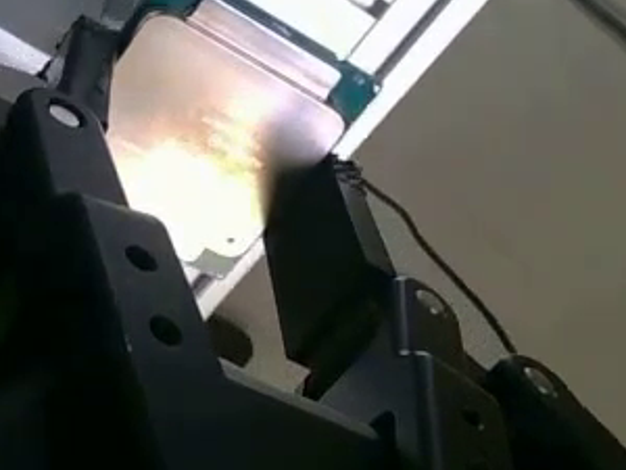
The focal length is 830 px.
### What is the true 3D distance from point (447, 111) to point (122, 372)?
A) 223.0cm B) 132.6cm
B)

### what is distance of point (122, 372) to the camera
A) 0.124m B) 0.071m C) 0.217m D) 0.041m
B)

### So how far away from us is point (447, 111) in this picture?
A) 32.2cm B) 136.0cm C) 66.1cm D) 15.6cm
B)

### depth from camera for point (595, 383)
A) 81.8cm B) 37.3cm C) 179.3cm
C)

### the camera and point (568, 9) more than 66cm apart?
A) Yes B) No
A)

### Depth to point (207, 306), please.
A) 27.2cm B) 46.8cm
B)

